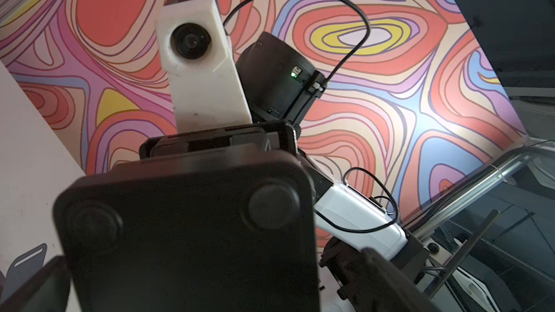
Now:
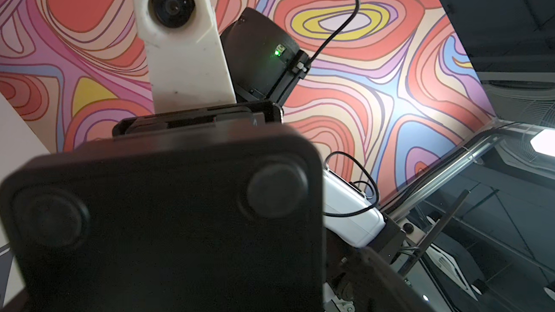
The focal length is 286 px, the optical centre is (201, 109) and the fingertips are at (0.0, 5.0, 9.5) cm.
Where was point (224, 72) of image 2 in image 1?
[240, 95]
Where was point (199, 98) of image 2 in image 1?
[217, 119]
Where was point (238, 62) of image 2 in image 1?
[255, 83]
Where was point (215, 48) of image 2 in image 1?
[231, 74]
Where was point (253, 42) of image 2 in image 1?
[269, 65]
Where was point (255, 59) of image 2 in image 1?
[272, 80]
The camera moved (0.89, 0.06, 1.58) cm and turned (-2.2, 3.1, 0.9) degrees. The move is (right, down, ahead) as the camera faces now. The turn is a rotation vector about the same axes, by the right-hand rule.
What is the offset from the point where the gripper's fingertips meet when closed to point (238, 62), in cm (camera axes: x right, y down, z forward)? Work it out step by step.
Same point in image 1: (255, 83)
Lens distortion: small
Corrected for the turn = (255, 83) rotated by (2.2, -3.1, -0.9) degrees = (239, 71)
Parallax in y = 71 - 62 = 9 px, too small to triangulate
Depth by eye ~ 23.6 cm
Right of the camera ~ 3.0 cm
Down from the camera ~ -3.6 cm
From the fingertips = (right, down, depth) - fingertips = (3.0, -3.6, 23.6) - (0.0, 5.0, 9.5) = (3.0, -8.6, 14.1) cm
Would the fingertips close on that exact spot? no
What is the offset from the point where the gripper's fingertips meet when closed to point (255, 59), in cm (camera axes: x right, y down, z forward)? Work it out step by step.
Same point in image 1: (272, 80)
Lens distortion: small
Corrected for the turn = (272, 80) rotated by (2.2, -3.1, -0.9) degrees = (256, 68)
Parallax in y = 68 - 59 = 9 px, too small to triangulate
Depth by eye ~ 23.4 cm
Right of the camera ~ 4.4 cm
Down from the camera ~ -3.8 cm
From the fingertips = (right, down, depth) - fingertips = (4.4, -3.8, 23.4) - (0.0, 5.0, 9.5) = (4.4, -8.8, 13.9) cm
Would the fingertips close on that exact spot? no
